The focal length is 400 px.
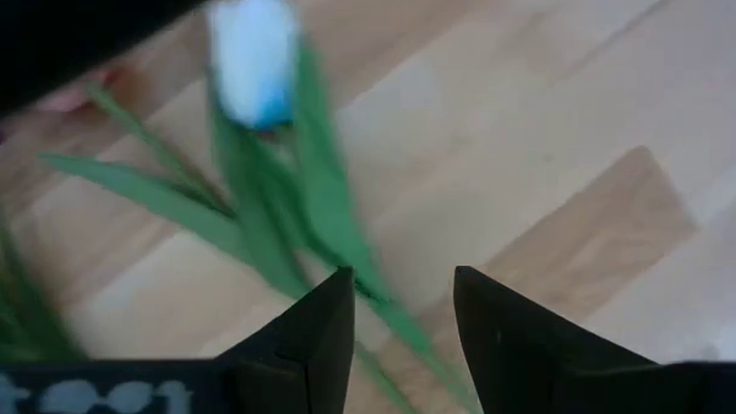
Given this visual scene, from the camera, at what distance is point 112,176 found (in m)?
0.15

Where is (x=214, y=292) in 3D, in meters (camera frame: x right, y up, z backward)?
(-0.063, -0.035, -0.162)

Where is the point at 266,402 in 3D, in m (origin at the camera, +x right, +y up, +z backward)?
(-0.011, -0.021, -0.042)

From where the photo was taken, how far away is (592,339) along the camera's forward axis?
0.06 m

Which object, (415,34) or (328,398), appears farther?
(415,34)

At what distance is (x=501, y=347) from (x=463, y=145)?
10.4cm

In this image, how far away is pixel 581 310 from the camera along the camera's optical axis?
168 millimetres

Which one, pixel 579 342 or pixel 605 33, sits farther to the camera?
pixel 605 33

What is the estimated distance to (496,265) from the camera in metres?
0.17

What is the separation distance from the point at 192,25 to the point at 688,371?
18.0 cm

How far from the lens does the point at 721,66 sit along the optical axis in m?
0.17

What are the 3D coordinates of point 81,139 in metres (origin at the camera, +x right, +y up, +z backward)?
(-0.114, 0.027, -0.158)

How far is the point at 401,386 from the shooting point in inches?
6.55

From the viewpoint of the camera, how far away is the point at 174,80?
0.16 m

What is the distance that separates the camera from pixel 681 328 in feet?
0.56

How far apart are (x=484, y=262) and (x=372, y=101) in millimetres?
81

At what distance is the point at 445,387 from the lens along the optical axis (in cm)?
16.7

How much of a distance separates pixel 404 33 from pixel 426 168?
5.5cm

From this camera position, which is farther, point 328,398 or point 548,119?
point 548,119

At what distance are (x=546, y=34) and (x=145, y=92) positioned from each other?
0.540 ft

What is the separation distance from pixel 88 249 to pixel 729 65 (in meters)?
0.28
